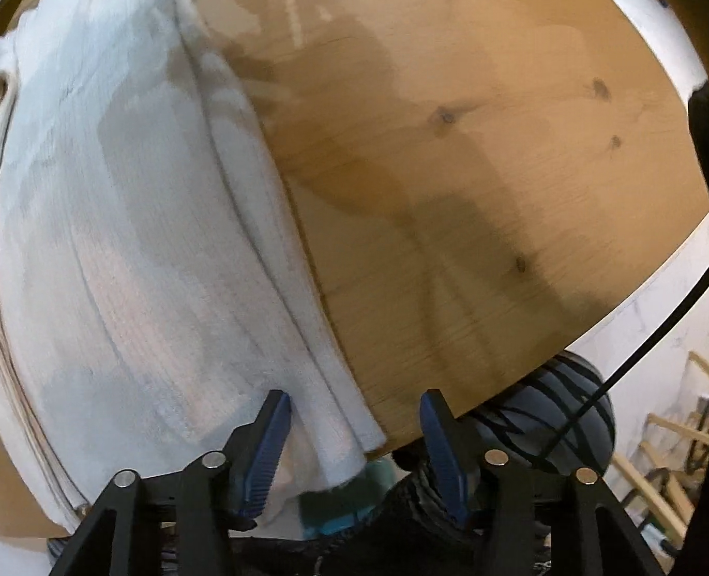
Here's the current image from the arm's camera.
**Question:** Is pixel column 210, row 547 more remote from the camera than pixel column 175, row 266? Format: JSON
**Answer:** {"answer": false}

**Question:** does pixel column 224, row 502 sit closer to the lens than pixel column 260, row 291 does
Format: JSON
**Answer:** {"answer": true}

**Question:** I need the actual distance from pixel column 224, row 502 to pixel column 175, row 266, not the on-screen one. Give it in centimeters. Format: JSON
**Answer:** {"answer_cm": 8.3}

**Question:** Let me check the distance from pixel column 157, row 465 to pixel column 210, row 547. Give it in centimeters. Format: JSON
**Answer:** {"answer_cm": 9.8}

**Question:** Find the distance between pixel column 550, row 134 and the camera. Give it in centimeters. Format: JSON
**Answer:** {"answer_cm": 11.0}

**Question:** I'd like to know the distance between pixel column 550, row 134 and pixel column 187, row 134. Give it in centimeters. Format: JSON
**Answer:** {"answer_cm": 15.0}

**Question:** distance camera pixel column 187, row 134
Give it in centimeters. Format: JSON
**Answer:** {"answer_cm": 10.2}

